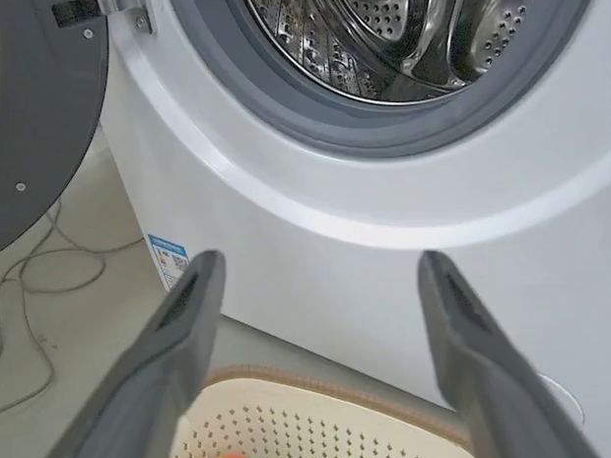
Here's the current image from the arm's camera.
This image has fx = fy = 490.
- Find the distance between the door at <30, 135> and the camera.
- 442mm
- Next, the distance between the door at <30, 135> and the point at <588, 90>.
- 449mm
- How far off is the point at <346, 212> from whoever took this picture?
- 457mm
- Is the point at <505, 224> more remote from the camera than the point at <496, 357>? Reply YES or NO.
- YES
- For the point at <19, 382> and the point at <588, 90>, how much farther from the camera is the first?
- 363mm
- Camera distance of the point at <451, 147>?
- 369mm
- What distance separates the point at <476, 98> from the camera?
- 335mm
